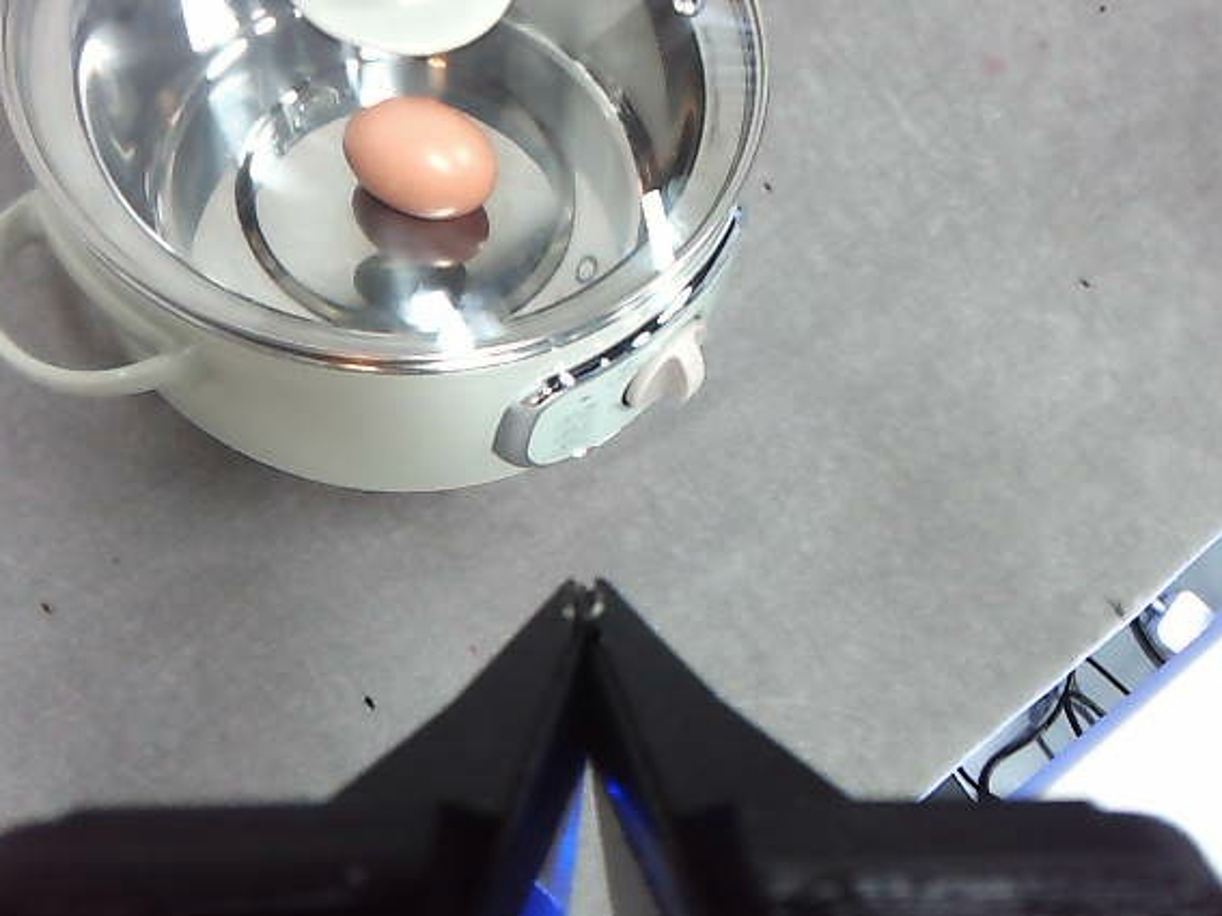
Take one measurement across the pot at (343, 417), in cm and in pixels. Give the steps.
Real size ≈ 21.9 cm
Edges: (24, 193), (738, 193)
Apparent size = 738 − 24 = 714 px
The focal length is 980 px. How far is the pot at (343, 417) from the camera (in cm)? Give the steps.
Distance = focal length × real size / apparent size = 980 × 21.9 / 714 = 30.1 cm
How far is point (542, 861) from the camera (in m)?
0.095
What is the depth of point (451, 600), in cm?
39.2
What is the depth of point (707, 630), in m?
0.402
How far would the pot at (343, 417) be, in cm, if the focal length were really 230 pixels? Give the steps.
Distance = focal length × real size / apparent size = 230 × 21.9 / 714 = 7.1 cm
